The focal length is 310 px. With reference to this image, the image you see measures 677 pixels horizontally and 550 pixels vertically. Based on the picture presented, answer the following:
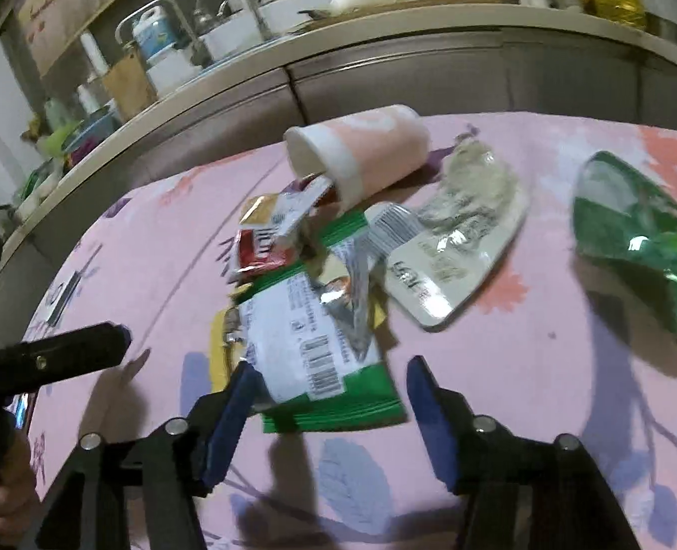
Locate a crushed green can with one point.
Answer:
(653, 244)

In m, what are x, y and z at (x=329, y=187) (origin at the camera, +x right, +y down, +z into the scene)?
(-0.005, -0.053, 0.183)

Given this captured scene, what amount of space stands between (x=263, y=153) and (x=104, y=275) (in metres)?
0.267

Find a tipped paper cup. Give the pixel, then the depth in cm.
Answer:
(357, 153), 17.0 cm

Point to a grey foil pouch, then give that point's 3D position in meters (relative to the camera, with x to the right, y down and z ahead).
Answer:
(457, 244), at (0.061, -0.016, 0.150)

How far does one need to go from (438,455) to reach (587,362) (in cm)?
8.6

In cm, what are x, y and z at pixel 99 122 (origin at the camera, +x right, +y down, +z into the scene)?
(-88.8, -59.5, 79.4)

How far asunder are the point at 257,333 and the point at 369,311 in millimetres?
50

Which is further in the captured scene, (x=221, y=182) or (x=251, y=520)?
(x=221, y=182)

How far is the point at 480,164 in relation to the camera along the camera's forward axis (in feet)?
0.538

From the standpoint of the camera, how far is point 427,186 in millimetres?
211

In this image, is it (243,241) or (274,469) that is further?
(243,241)

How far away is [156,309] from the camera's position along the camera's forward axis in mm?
224

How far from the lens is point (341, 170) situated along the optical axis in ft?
0.546

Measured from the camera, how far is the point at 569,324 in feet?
0.372

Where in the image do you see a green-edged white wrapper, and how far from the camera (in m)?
(321, 349), 0.118 m

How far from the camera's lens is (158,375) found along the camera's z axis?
0.576 ft

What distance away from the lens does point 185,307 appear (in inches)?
8.35

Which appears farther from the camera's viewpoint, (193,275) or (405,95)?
(405,95)

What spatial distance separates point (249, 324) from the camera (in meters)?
0.134

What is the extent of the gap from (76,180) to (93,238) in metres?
0.276
